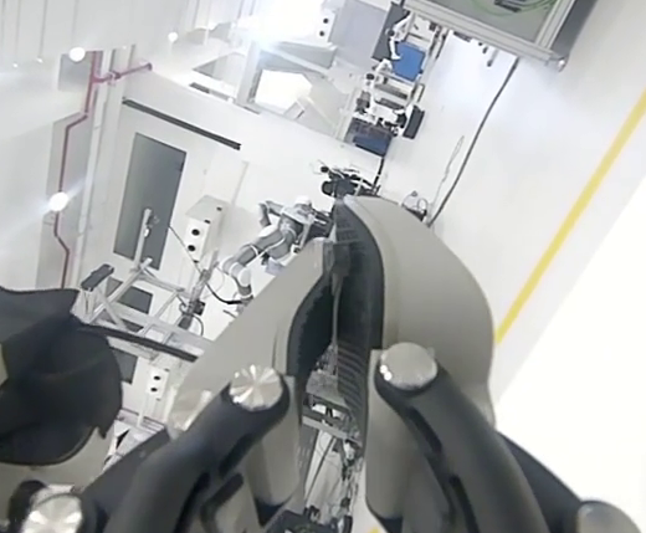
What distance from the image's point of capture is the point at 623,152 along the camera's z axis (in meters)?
1.900

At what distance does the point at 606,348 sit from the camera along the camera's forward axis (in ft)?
1.131

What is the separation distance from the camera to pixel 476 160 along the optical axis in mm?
4181

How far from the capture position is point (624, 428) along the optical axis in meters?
0.303

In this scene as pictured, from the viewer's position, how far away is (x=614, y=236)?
38.2 centimetres

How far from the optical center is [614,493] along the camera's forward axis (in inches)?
11.49

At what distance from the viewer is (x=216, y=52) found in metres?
7.736

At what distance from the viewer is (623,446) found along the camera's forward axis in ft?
0.977
